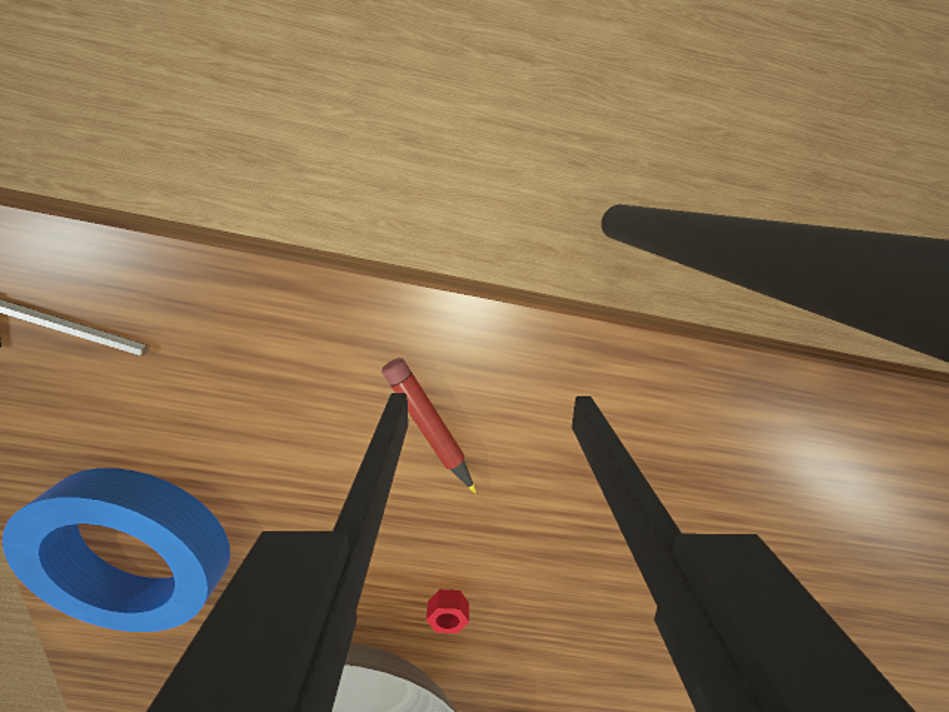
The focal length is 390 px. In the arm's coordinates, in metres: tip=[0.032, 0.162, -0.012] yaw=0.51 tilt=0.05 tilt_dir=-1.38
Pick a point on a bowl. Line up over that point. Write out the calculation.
Bowl: pixel (386, 690)
Going straight down, the gripper lands at: (486, 354)
Offset right in the picture ≈ -0.071 m
Offset up in the picture ≈ -0.296 m
Picture right, in the arm's axes = (cos(yaw), sin(yaw)) = (cos(0.51), sin(0.51)) = (0.873, 0.488)
Picture up, in the arm's axes = (-sin(yaw), cos(yaw)) = (-0.488, 0.873)
Move = offset right × picture right + offset up × picture up = -0.071 × (0.873, 0.488) + (-0.296) × (-0.488, 0.873) = (0.082, -0.293) m
New position = tip + move = (0.032, 0.162) + (0.082, -0.293) = (0.114, -0.131) m
Length of the move = √(0.082² + (-0.293)²) = 0.304 m
Lined up before moving (within 0.02 m)? 0.304 ≥ 0.02, so no
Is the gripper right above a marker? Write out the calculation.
Marker: pixel (427, 419)
Going straight down, the gripper lands at: (486, 354)
Offset right in the picture ≈ -0.030 m
Offset up in the picture ≈ -0.033 m
Picture right, in the arm's axes = (cos(yaw), sin(yaw)) = (cos(0.51), sin(0.51)) = (0.873, 0.488)
Picture up, in the arm's axes = (-sin(yaw), cos(yaw)) = (-0.488, 0.873)
Move = offset right × picture right + offset up × picture up = -0.030 × (0.873, 0.488) + (-0.033) × (-0.488, 0.873) = (-0.010, -0.043) m
New position = tip + move = (0.032, 0.162) + (-0.010, -0.043) = (0.022, 0.119) m
Length of the move = √((-0.010)² + (-0.043)²) = 0.044 m
Lined up (within 0.02 m)? 0.044 ≥ 0.02, so no
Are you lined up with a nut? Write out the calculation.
Nut: pixel (448, 605)
Going straight down, the gripper lands at: (486, 354)
Offset right in the picture ≈ -0.020 m
Offset up in the picture ≈ -0.180 m
Picture right, in the arm's axes = (cos(yaw), sin(yaw)) = (cos(0.51), sin(0.51)) = (0.873, 0.488)
Picture up, in the arm's axes = (-sin(yaw), cos(yaw)) = (-0.488, 0.873)
Move = offset right × picture right + offset up × picture up = -0.020 × (0.873, 0.488) + (-0.180) × (-0.488, 0.873) = (0.070, -0.167) m
New position = tip + move = (0.032, 0.162) + (0.070, -0.167) = (0.102, -0.005) m
Length of the move = √(0.070² + (-0.167)²) = 0.181 m
Lined up (within 0.02 m)? 0.181 ≥ 0.02, so no
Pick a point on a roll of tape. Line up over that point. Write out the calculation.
Roll of tape: pixel (100, 582)
Going straight down, the gripper lands at: (486, 354)
Offset right in the picture ≈ -0.247 m
Offset up in the picture ≈ -0.163 m
Picture right, in the arm's axes = (cos(yaw), sin(yaw)) = (cos(0.51), sin(0.51)) = (0.873, 0.488)
Picture up, in the arm's axes = (-sin(yaw), cos(yaw)) = (-0.488, 0.873)
Move = offset right × picture right + offset up × picture up = -0.247 × (0.873, 0.488) + (-0.163) × (-0.488, 0.873) = (-0.136, -0.263) m
New position = tip + move = (0.032, 0.162) + (-0.136, -0.263) = (-0.104, -0.101) m
Length of the move = √((-0.136)² + (-0.263)²) = 0.296 m
Lined up before moving (within 0.02 m)? 0.296 ≥ 0.02, so no
